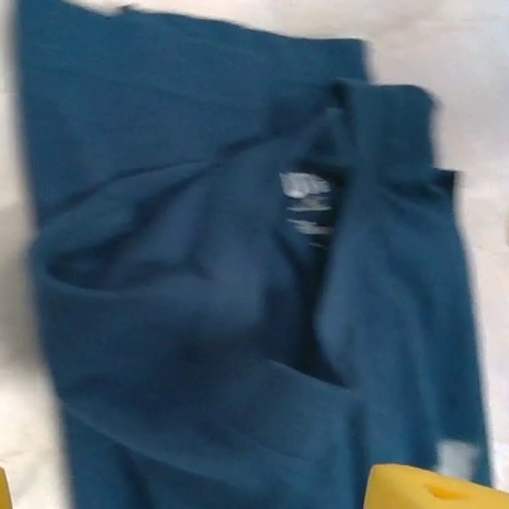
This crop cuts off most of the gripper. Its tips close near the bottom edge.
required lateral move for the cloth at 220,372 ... right
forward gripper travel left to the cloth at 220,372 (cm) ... 9.5
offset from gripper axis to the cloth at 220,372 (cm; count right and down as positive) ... [1.3, 4.0]
